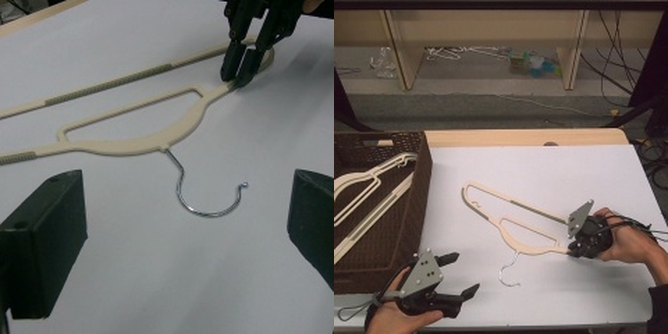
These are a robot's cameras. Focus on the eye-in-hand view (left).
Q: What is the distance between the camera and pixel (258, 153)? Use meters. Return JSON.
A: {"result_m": 0.262}
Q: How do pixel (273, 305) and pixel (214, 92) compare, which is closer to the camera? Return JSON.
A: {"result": "pixel (273, 305)"}
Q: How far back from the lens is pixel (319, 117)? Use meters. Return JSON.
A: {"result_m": 0.297}
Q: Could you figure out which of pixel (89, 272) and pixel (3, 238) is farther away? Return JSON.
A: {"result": "pixel (89, 272)"}
